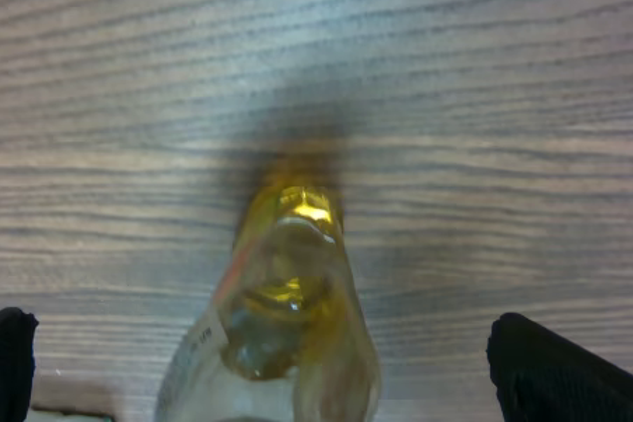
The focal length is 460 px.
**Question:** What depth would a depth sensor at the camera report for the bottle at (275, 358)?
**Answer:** About 8.2 centimetres.

